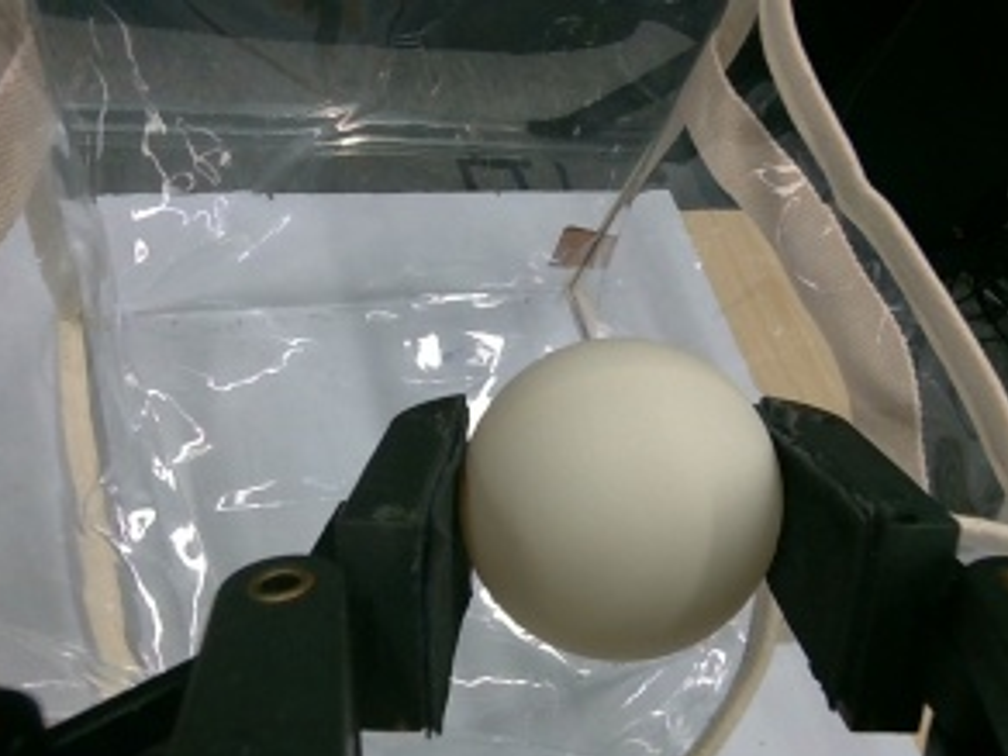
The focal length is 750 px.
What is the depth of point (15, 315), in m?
0.308
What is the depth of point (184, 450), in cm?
30.9
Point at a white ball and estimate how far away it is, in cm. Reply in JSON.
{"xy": [619, 495], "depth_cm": 8.2}
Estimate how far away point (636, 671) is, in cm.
33.2
